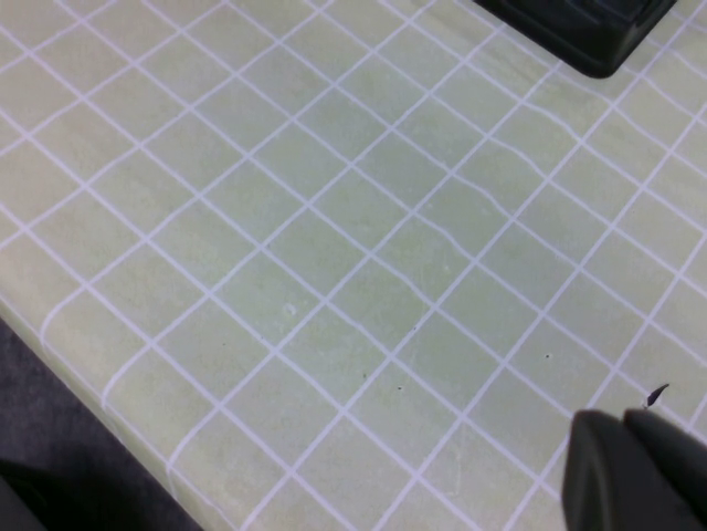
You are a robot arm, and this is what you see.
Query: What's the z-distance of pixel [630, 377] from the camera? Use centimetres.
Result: 38.2
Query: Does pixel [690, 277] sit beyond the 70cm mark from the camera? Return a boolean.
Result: false
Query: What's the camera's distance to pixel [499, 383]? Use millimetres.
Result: 370
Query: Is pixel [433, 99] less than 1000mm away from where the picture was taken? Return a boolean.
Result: true
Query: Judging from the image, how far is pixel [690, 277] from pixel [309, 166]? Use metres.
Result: 0.245
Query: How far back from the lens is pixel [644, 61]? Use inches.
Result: 19.4
